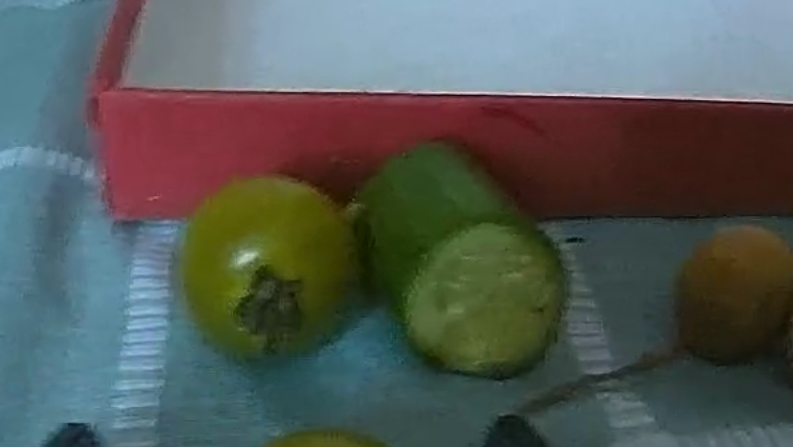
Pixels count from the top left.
> How wide is the round green tomato at (269, 260), so I know how far to open the claw (m)? Round it.
0.03
> How far does the camera sit from the round green tomato at (269, 260) (m)? Round it.
0.18
> What depth would a depth sensor at the camera report for the shallow red box at (632, 38) (m)? Round it.
0.31
